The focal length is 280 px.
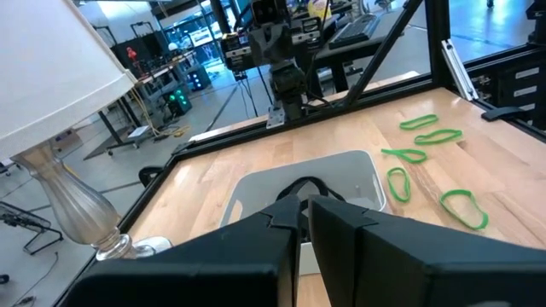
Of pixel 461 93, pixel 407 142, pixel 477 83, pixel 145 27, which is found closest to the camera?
pixel 407 142

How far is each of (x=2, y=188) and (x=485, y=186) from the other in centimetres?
515.1

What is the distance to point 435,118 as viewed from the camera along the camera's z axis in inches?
21.32

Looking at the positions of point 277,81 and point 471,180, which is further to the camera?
point 277,81

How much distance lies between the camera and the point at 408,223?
0.213 feet

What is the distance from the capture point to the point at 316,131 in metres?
0.669

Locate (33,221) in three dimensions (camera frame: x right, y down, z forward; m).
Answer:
(-2.150, 0.578, 2.431)

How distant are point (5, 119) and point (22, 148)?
23mm

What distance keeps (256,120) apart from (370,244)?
79.7cm

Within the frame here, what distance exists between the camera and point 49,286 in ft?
6.228

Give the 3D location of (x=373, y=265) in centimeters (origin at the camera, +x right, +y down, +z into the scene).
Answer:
(2.1, 2.4, 5.9)

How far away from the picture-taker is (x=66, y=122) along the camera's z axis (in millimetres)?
230

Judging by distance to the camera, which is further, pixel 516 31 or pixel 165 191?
pixel 516 31

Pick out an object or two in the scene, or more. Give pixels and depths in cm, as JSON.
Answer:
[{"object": "bin", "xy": [255, 184], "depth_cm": 42.7}]

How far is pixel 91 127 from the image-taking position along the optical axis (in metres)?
4.688

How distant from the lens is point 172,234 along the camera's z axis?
0.501 m

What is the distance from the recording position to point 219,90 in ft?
14.972

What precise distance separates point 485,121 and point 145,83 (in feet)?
14.951
